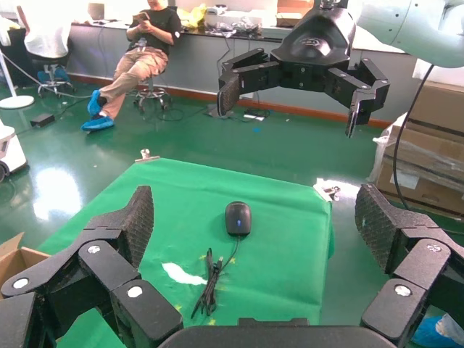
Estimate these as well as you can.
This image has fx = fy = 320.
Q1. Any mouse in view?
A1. yes

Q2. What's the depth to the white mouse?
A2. not in the image

